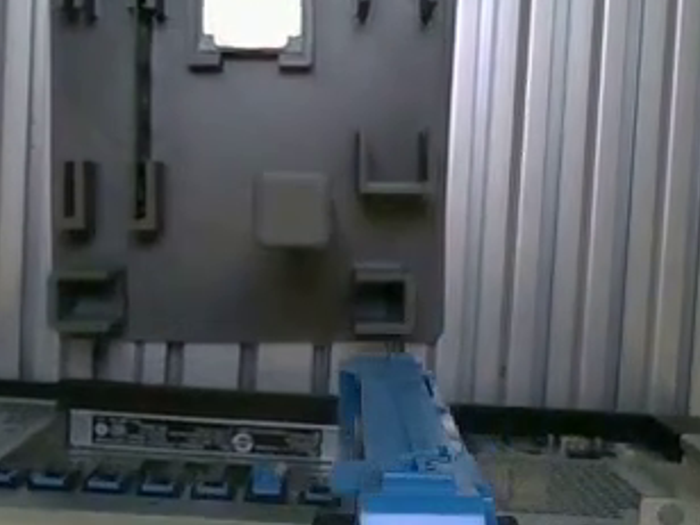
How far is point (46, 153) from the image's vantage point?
0.466 metres

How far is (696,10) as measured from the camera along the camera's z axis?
47.7 centimetres

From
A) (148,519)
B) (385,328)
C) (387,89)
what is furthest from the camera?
(387,89)

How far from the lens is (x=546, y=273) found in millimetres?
482

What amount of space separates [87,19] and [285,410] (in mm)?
225

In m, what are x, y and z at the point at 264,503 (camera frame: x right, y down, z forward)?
(-0.032, 0.090, 0.332)

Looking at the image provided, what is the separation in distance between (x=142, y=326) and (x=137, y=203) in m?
0.065

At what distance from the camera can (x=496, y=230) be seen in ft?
1.566

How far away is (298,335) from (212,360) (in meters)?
0.048

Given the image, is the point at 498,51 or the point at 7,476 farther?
the point at 498,51

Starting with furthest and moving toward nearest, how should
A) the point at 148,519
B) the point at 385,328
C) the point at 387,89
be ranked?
the point at 387,89 > the point at 385,328 > the point at 148,519

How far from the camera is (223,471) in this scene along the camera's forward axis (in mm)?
378

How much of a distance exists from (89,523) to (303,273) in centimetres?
19.5

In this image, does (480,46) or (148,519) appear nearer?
(148,519)

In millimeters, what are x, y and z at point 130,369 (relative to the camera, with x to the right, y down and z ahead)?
(-116, 57, 474)

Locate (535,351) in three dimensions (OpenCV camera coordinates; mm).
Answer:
(100, 48, 482)

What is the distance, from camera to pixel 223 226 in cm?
46.9

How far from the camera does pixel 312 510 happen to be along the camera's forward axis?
12.99 inches

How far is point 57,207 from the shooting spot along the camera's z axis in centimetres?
44.6

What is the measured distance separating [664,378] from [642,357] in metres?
0.017

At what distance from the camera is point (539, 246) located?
0.480 metres

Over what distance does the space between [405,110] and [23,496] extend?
26.6 centimetres

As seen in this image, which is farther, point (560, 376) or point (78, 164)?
point (560, 376)
